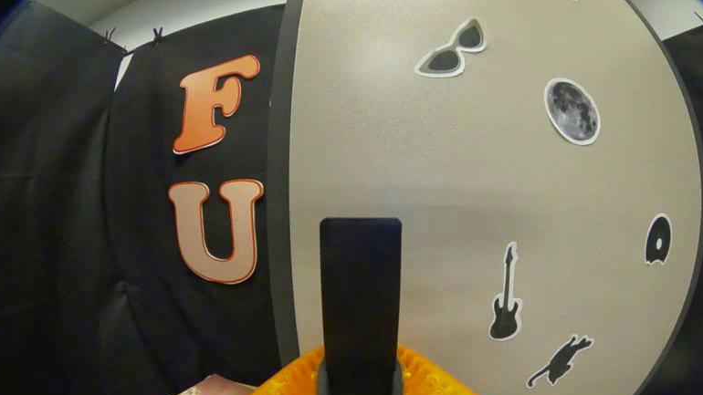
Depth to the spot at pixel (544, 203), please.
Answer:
Its depth is about 14.6 cm.
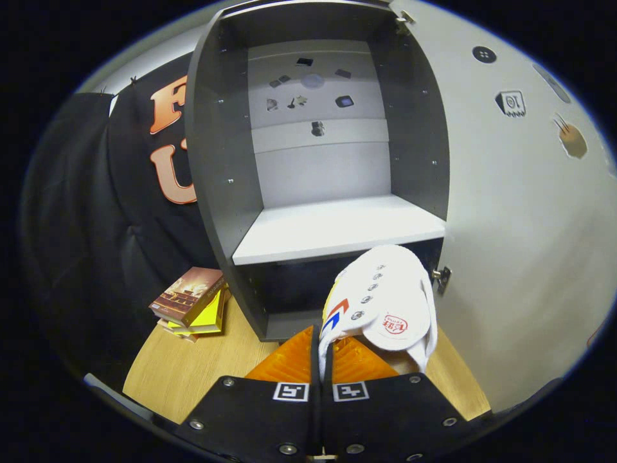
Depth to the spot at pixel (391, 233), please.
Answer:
Its depth is about 31.1 cm.
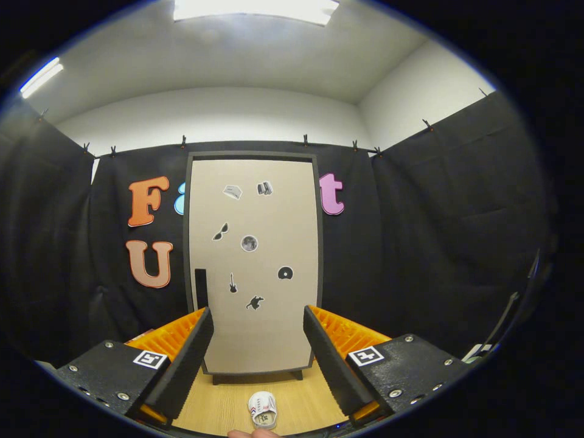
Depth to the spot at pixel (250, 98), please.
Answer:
Its depth is about 150.6 cm.
